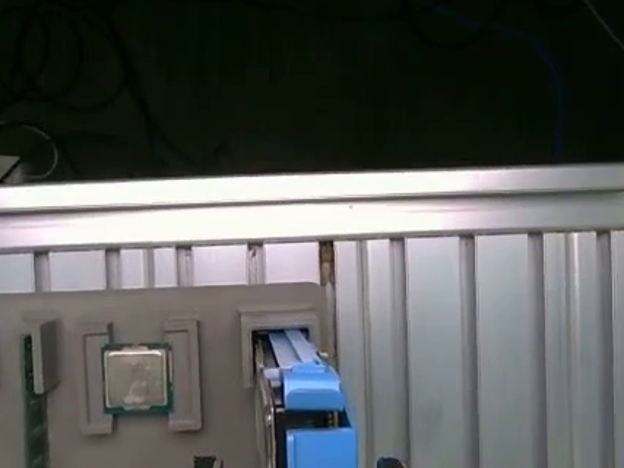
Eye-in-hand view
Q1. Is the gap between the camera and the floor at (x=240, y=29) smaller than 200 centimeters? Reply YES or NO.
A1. YES.

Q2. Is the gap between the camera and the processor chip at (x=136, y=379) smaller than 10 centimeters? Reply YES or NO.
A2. NO.

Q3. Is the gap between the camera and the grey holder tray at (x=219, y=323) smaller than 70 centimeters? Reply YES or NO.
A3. YES.

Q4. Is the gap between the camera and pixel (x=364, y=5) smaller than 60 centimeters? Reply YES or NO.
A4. NO.

